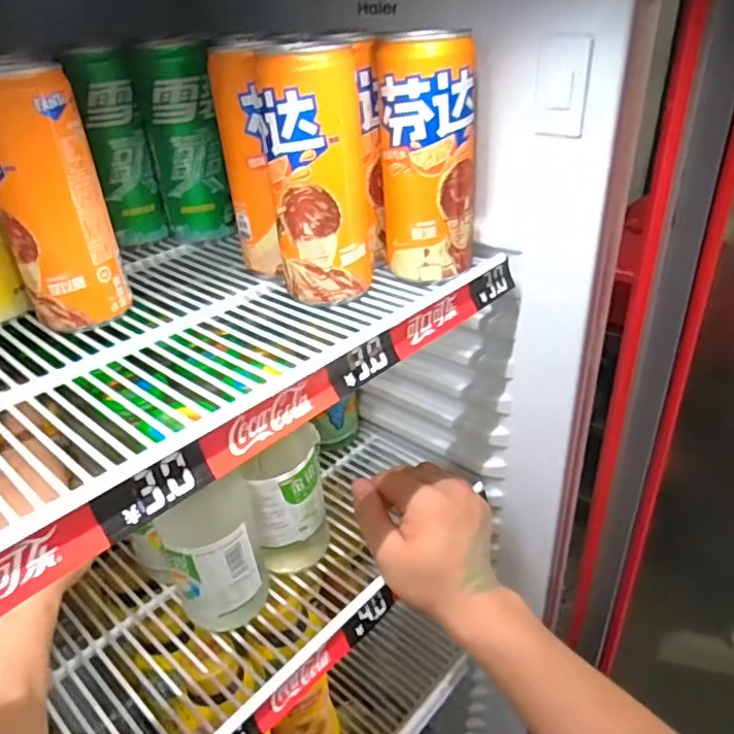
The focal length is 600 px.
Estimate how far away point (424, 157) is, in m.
0.348
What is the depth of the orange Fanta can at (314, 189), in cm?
36.2
